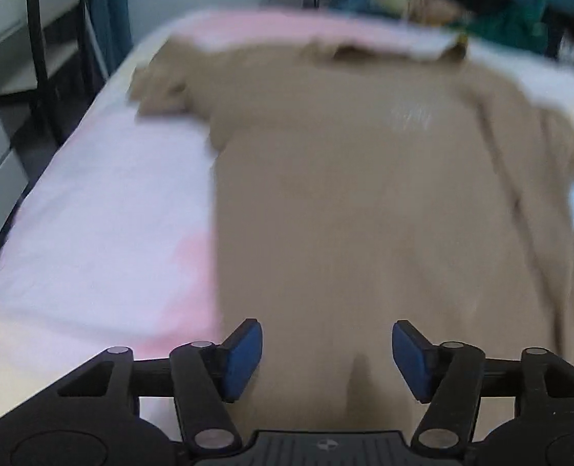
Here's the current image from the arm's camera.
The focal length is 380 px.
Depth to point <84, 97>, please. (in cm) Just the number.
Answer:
167
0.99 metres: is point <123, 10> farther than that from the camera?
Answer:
yes
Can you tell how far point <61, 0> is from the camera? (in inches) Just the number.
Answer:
34
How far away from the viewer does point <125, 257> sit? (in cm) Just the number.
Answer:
36
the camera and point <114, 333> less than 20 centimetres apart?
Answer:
no
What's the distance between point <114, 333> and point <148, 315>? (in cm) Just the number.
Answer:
4
